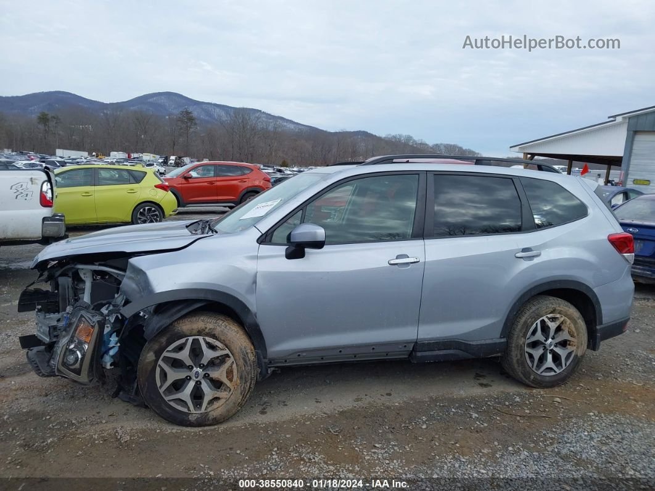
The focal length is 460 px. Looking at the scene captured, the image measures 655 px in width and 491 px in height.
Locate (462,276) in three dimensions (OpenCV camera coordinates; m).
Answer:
(1.02, 0.24, 3.49)

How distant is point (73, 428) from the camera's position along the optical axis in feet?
10.3

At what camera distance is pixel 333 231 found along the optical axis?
340 centimetres

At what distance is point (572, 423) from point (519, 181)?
1.90 meters

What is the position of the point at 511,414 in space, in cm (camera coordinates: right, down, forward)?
(135, 124, 340)

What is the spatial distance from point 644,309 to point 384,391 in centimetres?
458

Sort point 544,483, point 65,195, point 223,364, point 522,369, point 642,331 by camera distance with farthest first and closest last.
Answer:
point 65,195 → point 642,331 → point 522,369 → point 223,364 → point 544,483

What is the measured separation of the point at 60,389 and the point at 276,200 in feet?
7.45

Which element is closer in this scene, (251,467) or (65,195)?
(251,467)

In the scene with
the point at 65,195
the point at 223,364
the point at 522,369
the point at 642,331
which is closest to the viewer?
the point at 223,364

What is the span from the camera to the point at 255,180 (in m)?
16.0

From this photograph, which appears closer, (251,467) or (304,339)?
(251,467)

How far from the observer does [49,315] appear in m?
3.54

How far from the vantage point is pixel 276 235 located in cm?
329

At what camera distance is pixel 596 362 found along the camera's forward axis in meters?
4.42

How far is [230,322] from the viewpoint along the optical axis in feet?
10.5

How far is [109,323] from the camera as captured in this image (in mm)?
3295

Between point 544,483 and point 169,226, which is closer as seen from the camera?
point 544,483

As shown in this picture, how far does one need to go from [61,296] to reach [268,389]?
1.80 m

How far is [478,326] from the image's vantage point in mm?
3596

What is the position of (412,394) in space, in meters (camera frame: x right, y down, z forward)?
(0.68, 1.18, 3.69)

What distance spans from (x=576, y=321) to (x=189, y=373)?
3.03 m

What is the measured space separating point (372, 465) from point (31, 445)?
2.14 metres
